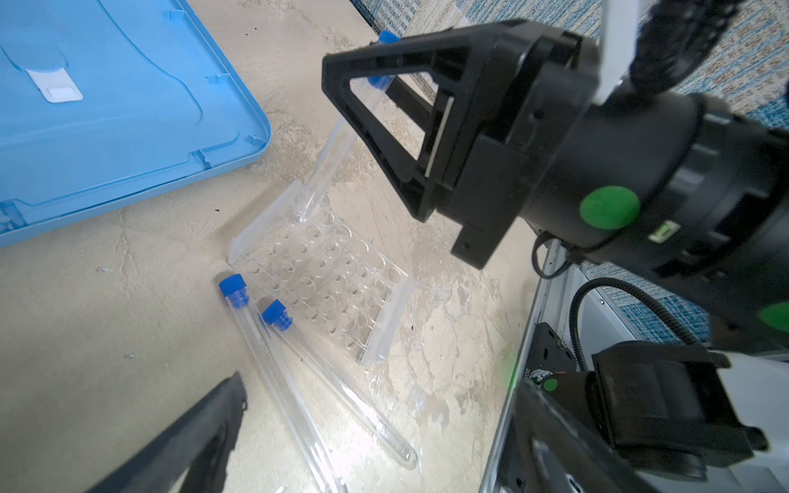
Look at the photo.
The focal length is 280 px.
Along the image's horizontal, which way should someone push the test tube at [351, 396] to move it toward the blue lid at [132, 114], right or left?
left
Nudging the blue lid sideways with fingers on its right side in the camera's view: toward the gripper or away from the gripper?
away from the gripper
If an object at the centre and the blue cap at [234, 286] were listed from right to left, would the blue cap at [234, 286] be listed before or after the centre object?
after
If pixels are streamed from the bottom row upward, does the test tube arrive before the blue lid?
yes
